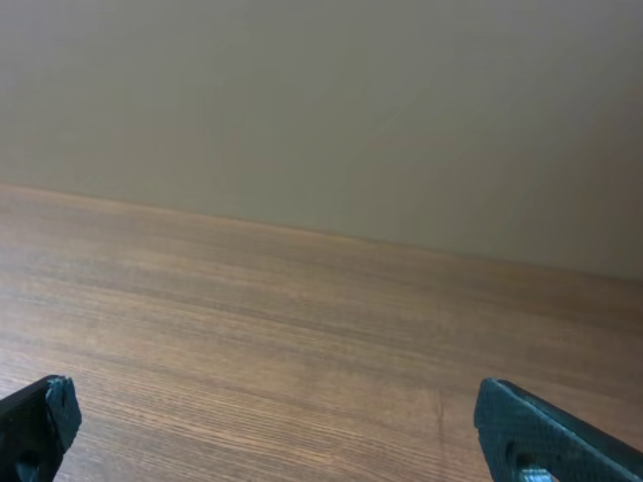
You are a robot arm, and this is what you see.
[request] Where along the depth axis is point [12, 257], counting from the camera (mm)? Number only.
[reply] 474
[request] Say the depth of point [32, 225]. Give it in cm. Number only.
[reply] 54.8
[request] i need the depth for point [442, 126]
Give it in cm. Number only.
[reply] 55.5
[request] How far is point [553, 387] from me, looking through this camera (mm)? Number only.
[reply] 404
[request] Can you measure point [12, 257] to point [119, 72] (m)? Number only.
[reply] 0.277
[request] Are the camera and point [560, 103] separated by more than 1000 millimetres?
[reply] no
